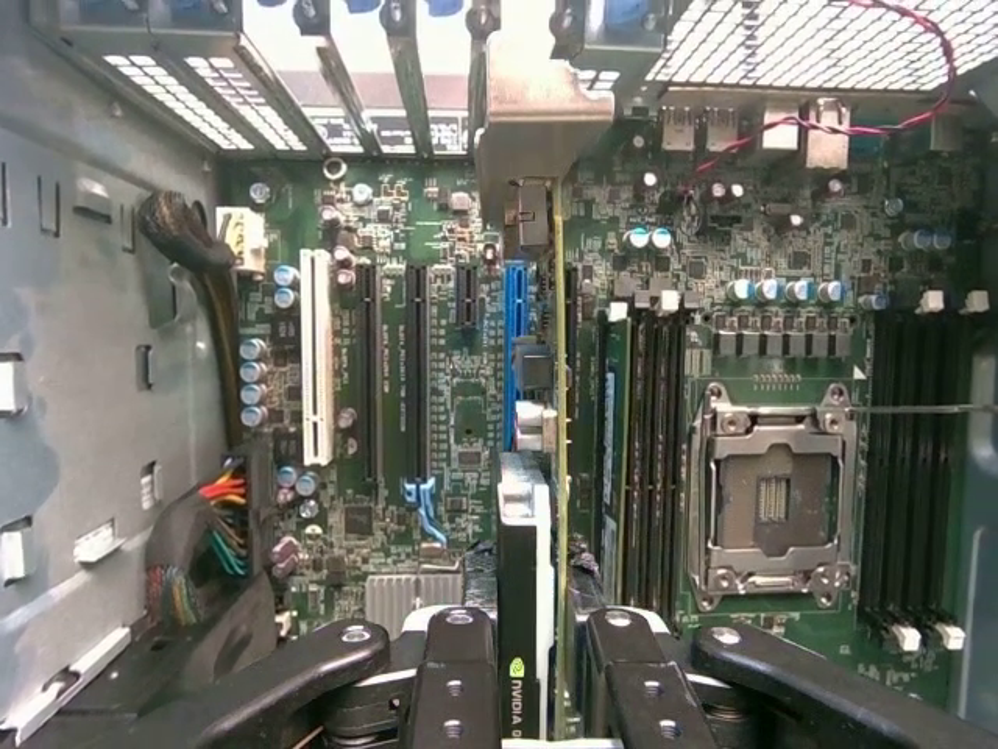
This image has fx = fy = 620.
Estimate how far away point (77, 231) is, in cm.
16.2
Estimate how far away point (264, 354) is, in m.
0.25
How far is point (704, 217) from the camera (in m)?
0.26
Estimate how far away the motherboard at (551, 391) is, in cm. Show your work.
Physical span: about 31.2 cm
Edges: (243, 364), (957, 427)
Span in the image = sqrt((957 - 243)^2 + (427 - 364)^2) = 717 px
Depth = focal length * physical span / span in the image = 620 * 31.2 / 717 = 27.0 cm
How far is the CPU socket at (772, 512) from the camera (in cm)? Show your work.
Physical span: about 8.4 cm
Edges: (772, 406), (772, 593)
Span in the image = 593 - 406 = 187 px
Depth = focal length * physical span / span in the image = 620 * 8.4 / 187 = 27.9 cm
